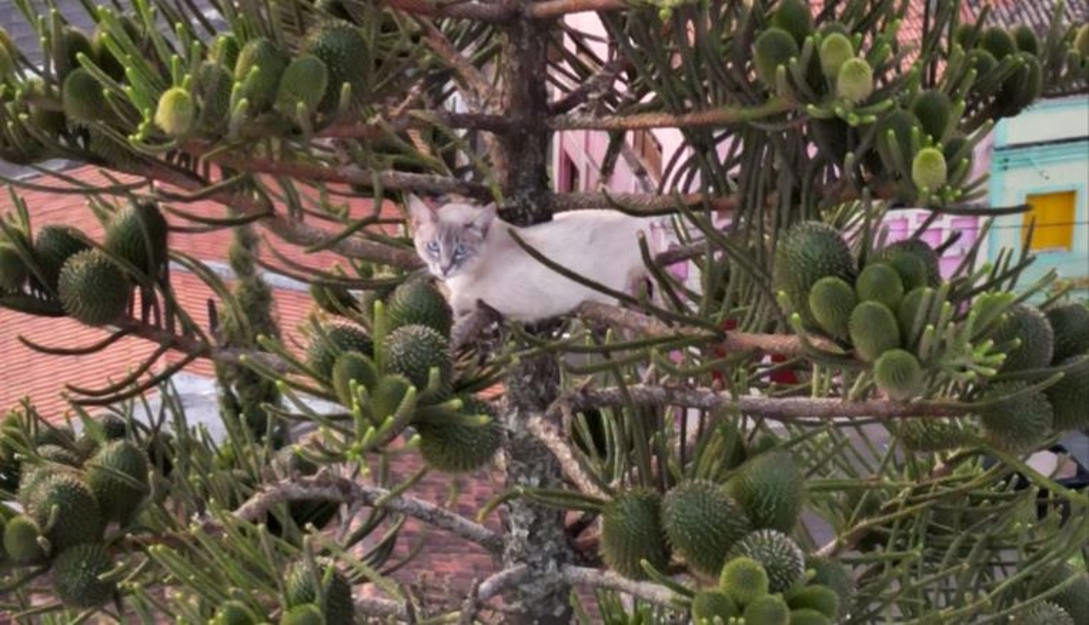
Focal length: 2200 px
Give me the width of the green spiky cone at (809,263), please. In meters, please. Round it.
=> About 0.1 meters
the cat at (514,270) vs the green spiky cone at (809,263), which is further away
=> The cat
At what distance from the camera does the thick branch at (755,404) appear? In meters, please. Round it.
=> About 3.1 meters
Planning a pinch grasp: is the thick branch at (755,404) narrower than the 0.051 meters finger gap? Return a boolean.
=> True
